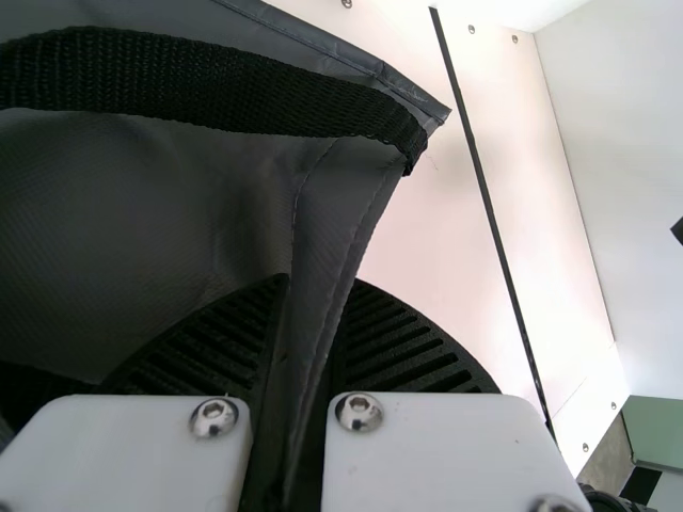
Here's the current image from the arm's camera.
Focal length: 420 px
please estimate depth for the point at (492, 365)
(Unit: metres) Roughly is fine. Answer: 0.52 m
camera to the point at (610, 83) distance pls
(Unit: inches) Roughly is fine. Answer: 26 in
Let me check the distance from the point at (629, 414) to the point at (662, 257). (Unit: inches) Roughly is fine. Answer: 79 in
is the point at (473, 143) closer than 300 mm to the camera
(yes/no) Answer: no
